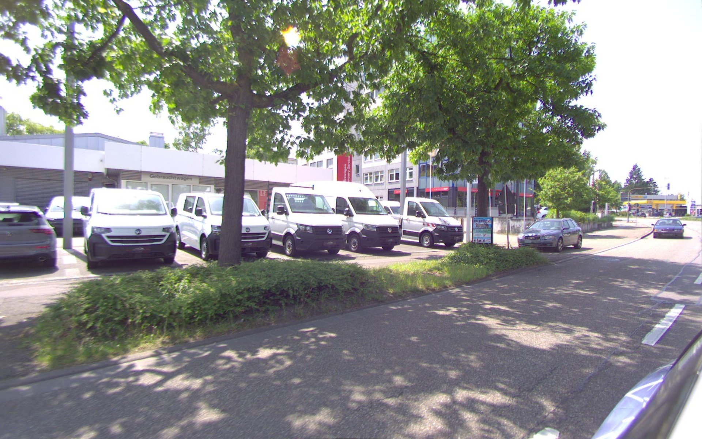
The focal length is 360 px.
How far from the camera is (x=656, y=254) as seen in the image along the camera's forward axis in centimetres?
1462

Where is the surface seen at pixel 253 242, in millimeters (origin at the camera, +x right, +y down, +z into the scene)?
(-2720, 773, 10608)

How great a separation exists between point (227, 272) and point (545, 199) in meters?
28.5

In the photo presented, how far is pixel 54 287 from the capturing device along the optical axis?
7.00 m

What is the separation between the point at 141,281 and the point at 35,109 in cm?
416

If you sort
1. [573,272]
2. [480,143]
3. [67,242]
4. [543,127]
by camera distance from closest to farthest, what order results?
[573,272] → [480,143] → [67,242] → [543,127]

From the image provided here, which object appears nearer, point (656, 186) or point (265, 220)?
point (265, 220)

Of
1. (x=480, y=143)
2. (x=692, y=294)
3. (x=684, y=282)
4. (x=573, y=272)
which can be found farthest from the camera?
(x=480, y=143)

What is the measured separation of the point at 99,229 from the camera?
8725 millimetres

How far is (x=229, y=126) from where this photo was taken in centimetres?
671

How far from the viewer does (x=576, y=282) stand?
846cm

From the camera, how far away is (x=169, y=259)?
9782mm

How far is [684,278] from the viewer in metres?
9.00

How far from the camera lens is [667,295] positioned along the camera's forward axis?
7034 millimetres

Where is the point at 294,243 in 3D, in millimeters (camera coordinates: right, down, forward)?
(-1695, 883, 11902)

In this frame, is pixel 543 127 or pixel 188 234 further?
pixel 543 127

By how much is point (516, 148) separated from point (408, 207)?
577 centimetres

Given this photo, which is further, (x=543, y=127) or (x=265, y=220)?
(x=543, y=127)

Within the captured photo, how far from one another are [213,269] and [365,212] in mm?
8734

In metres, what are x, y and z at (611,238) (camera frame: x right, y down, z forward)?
(17.61, 1.48, 24.09)

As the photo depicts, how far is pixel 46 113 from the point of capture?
6.70 metres

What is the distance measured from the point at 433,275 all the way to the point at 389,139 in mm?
3936

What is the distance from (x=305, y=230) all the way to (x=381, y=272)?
3.65 meters
